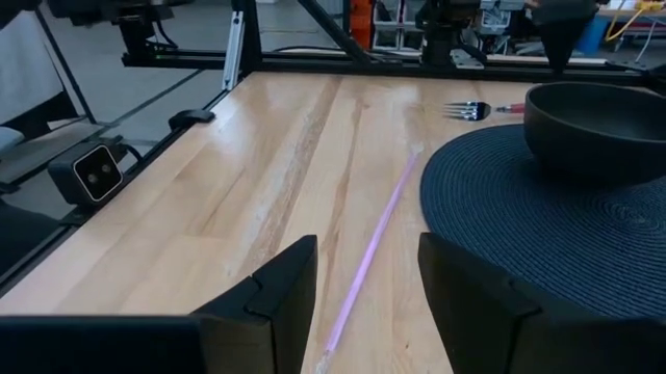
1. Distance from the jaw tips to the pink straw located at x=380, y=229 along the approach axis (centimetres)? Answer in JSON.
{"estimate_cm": 17.2}
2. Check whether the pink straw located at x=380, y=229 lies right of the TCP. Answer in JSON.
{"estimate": true}
